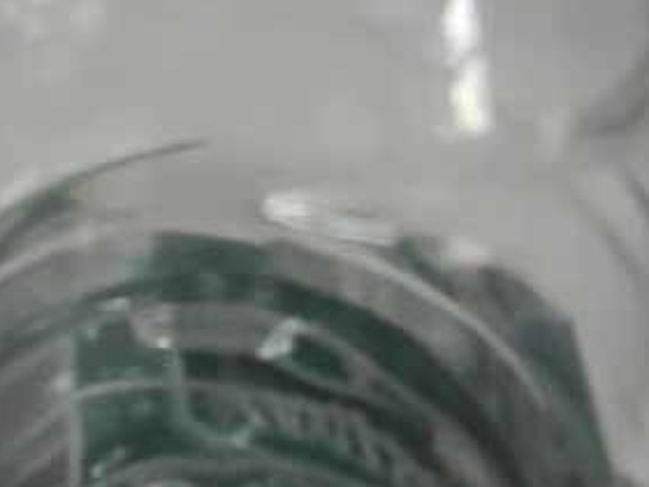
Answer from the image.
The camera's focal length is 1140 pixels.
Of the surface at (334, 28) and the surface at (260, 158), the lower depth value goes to the surface at (260, 158).
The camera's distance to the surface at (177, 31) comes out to 0.350 meters.
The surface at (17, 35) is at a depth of 0.335 meters.
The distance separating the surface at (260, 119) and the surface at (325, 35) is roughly 0.058 meters.
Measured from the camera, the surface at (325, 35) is 0.356 meters away.
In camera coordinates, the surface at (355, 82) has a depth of 0.334 meters.
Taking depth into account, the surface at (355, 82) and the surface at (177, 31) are 0.060 meters apart.
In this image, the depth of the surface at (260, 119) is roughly 0.311 meters.
